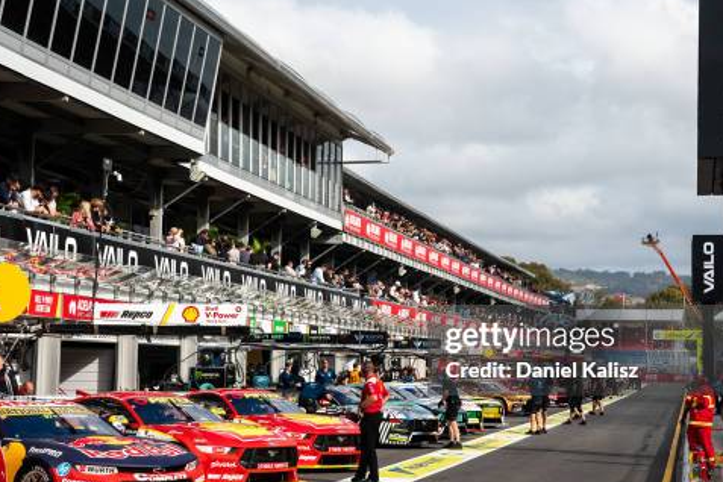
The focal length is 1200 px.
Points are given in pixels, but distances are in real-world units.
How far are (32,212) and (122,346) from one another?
8697mm

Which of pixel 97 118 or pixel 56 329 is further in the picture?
pixel 97 118

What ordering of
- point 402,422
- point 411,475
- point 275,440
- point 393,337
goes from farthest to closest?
point 393,337
point 402,422
point 411,475
point 275,440

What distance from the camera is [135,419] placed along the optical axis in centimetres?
1576

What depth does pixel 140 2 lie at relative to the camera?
31045 mm

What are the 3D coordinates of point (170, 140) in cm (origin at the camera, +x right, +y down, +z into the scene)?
(-559, -295, 3513)

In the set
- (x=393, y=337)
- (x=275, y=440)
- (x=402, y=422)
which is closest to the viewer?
(x=275, y=440)

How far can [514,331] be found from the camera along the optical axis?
3587 cm

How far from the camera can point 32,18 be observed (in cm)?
2673

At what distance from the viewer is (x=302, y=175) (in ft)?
169

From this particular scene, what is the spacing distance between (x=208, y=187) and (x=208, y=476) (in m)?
28.9

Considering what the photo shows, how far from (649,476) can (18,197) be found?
15.5 m

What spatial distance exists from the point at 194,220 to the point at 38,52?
70.3 ft

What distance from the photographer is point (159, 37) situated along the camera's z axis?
32.7 m

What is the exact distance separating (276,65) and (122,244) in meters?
13.6

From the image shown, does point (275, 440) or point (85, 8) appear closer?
point (275, 440)

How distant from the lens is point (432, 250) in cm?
7570

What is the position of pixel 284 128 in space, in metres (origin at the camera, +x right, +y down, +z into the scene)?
(-3.16, -4.61, 49.08)

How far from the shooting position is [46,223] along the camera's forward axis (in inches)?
1063

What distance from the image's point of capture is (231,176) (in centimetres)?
4261

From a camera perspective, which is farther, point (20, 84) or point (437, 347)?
point (437, 347)

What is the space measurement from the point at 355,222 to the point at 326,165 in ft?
13.7

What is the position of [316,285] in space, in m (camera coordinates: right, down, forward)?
(-1.82, 1.79, 48.00)
